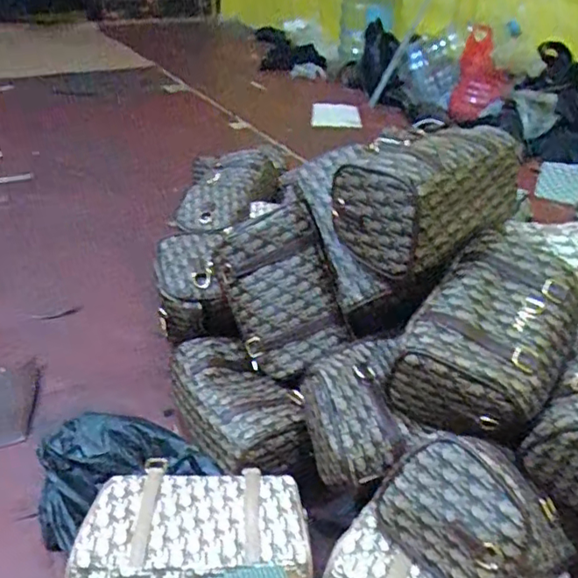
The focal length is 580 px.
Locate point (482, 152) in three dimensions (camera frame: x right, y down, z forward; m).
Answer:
(0.222, -0.157, 0.670)

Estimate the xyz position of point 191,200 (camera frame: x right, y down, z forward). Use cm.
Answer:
(-17.5, -15.9, 104.5)

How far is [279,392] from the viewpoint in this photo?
2.604 feet

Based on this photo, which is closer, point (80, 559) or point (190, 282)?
point (80, 559)

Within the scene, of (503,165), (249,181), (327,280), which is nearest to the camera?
(503,165)

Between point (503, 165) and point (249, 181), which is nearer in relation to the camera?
point (503, 165)

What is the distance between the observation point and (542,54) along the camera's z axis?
7.125 ft

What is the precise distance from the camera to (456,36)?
99.92 inches

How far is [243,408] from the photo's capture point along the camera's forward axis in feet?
2.37

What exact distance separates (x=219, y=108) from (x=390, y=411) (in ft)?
6.09

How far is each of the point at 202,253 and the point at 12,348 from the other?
55.5 cm

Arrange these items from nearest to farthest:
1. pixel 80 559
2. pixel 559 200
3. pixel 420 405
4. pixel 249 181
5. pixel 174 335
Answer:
pixel 80 559 → pixel 420 405 → pixel 174 335 → pixel 249 181 → pixel 559 200

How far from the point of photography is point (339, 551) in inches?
22.10

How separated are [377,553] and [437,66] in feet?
7.88

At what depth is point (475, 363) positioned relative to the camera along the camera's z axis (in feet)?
1.85

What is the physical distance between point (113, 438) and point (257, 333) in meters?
0.23

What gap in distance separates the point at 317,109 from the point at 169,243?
1.59 m

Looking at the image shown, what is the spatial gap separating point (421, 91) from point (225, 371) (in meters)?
2.08

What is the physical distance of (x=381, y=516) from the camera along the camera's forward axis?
0.58m

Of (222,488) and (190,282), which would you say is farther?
(190,282)

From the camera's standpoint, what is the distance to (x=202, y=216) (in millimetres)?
987

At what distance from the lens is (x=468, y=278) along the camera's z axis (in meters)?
0.64

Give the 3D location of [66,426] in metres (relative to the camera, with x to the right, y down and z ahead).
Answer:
(-0.282, 0.175, 0.740)
